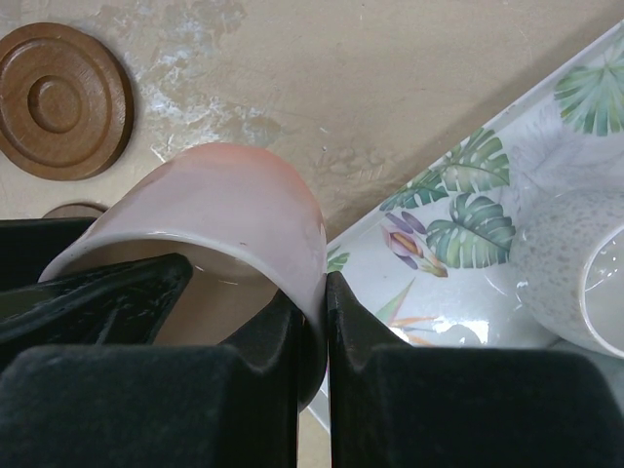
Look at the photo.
Q1. Is it the case that pixel 453,55 lies farther from the camera than pixel 556,264?
[1] Yes [2] No
A1. [1] Yes

Q2. Estimate the distance between the camera and pixel 458,189.
[1] 41.6 centimetres [2] 64.0 centimetres [3] 27.0 centimetres
A2. [3] 27.0 centimetres

Q3. Depth to pixel 448,273, please.
[1] 9.6 centimetres [2] 5.6 centimetres [3] 16.3 centimetres [4] 27.9 centimetres
A3. [4] 27.9 centimetres

Q4. Compute the norm of the vector from pixel 448,273 to pixel 483,208.
[1] 5.2 centimetres [2] 8.1 centimetres
A4. [1] 5.2 centimetres

Q5. Does pixel 566,318 appear deeper in the image than pixel 42,33?
[1] Yes [2] No
A5. [2] No

Q6. Along the viewing direction, how far away is pixel 483,208?
[1] 7.8 centimetres [2] 27.0 centimetres [3] 14.5 centimetres
A6. [2] 27.0 centimetres

Q7. Pixel 42,33 and pixel 458,189: distance?
[1] 60.3 centimetres [2] 116.8 centimetres [3] 31.2 centimetres [4] 16.1 centimetres
A7. [3] 31.2 centimetres

